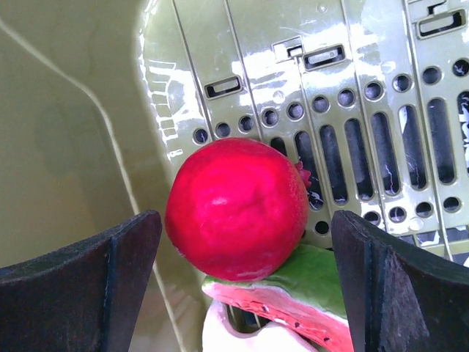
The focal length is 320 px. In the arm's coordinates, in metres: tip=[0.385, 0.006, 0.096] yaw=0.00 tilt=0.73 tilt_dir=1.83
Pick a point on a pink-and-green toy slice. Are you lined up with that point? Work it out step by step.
Pink-and-green toy slice: pixel (274, 308)
Going straight down, the gripper lands at: (245, 215)
Gap right in the picture ~ 0.010 m
Gap up in the picture ~ -0.067 m
Picture right, in the arm's axes = (cos(yaw), sin(yaw)) = (cos(0.00), sin(0.00)) = (1.000, 0.000)
Picture up, in the arm's axes = (-sin(yaw), cos(yaw)) = (0.000, 1.000)
Move = gap right * picture right + gap up * picture up = 0.010 * (1.000, 0.000) + (-0.067) * (0.000, 1.000) = (0.010, -0.067) m
New position = tip + move = (0.385, 0.006) + (0.010, -0.067) = (0.395, -0.061) m
Distance to move = sqrt(0.010**2 + (-0.067)**2) = 0.068 m
Lined up (within 0.02 m)? 0.068 >= 0.02, so no
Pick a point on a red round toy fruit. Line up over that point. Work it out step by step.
Red round toy fruit: pixel (234, 205)
Going straight down, the gripper lands at: (245, 215)
Gap right in the picture ~ -0.002 m
Gap up in the picture ~ 0.007 m
Picture right, in the arm's axes = (cos(yaw), sin(yaw)) = (cos(0.00), sin(0.00)) = (1.000, 0.000)
Picture up, in the arm's axes = (-sin(yaw), cos(yaw)) = (0.000, 1.000)
Move = gap right * picture right + gap up * picture up = -0.002 * (1.000, 0.000) + 0.007 * (0.000, 1.000) = (-0.002, 0.007) m
New position = tip + move = (0.385, 0.006) + (-0.002, 0.007) = (0.383, 0.013) m
Distance to move = sqrt((-0.002)**2 + 0.007**2) = 0.007 m
Lined up before moving (within 0.02 m)? 0.007 < 0.02, so yes
